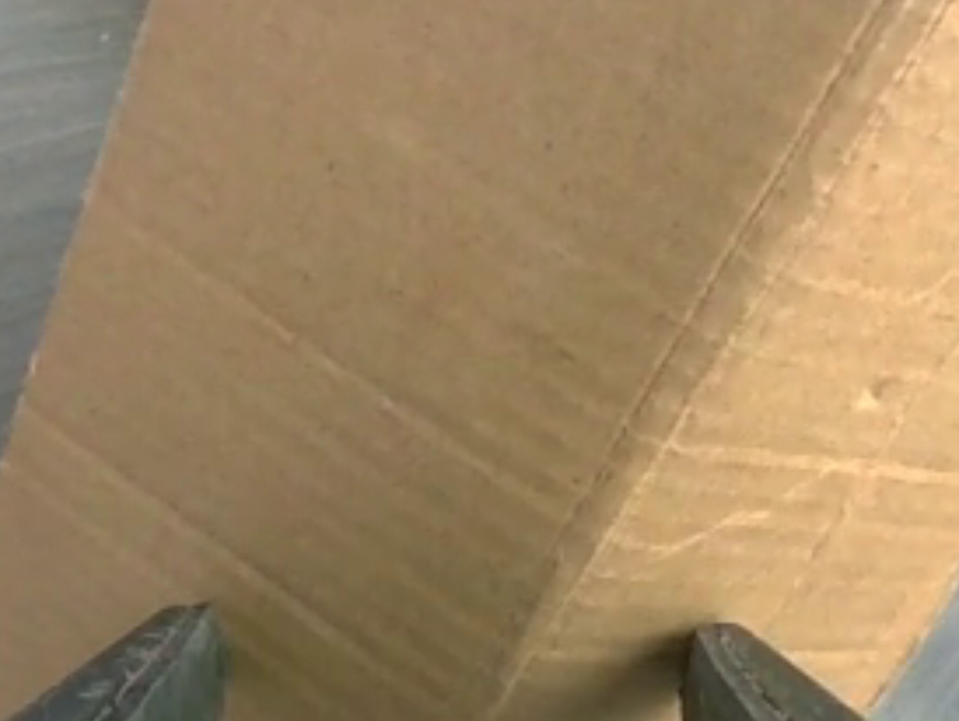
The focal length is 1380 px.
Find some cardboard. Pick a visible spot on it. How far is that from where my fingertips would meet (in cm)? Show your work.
Where the fingertips would meet: pixel (440, 632), depth ≈ 14.9 cm
Cardboard: pixel (603, 257), depth ≈ 12.7 cm
Ahead = object depth - fingertip depth = 12.7 - 14.9 = -2.2 cm
Right of the fingertips ≈ 1.5 cm
Down from the fingertips ≈ -3.7 cm
Straight-line distance = sqrt(ahead^2 + right^2 + down^2) = sqrt((-2.2)^2 + 1.5^2 + (-3.7)^2) = 4.6 cm
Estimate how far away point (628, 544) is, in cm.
13.6
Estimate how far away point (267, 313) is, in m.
0.144
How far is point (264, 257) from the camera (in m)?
0.143
